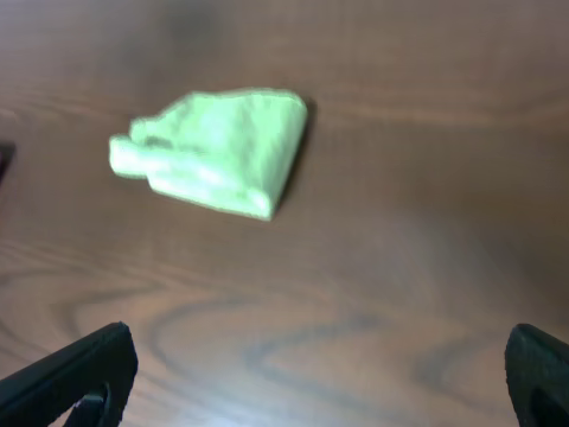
Tell me the distance from the viewpoint to point (259, 268).
[A] 0.052 m [B] 0.097 m [C] 0.341 m [D] 0.182 m
C
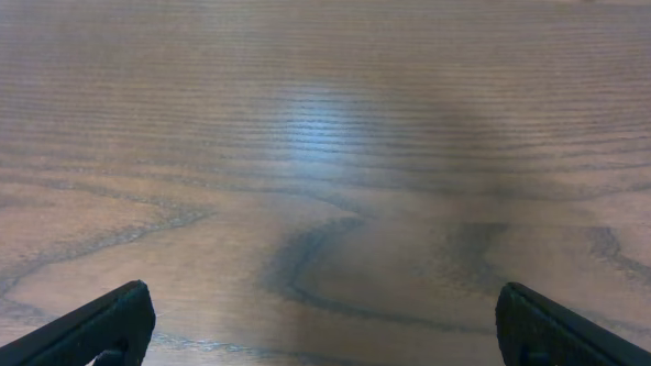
Tell me the distance from the viewpoint to point (384, 168).
[A] 0.203 m [B] 0.387 m [C] 0.740 m [D] 0.106 m
A
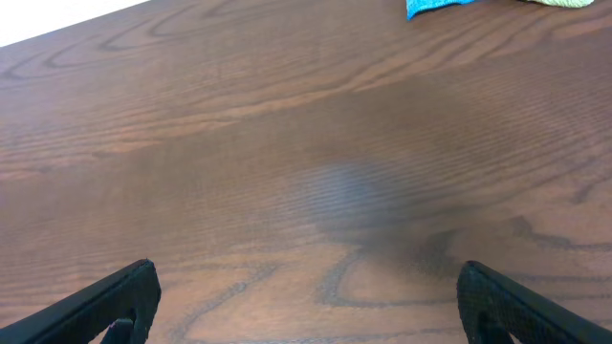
Tell me the distance from the viewpoint to point (460, 291).
[A] 0.047 m [B] 0.382 m [C] 0.094 m [D] 0.190 m
C
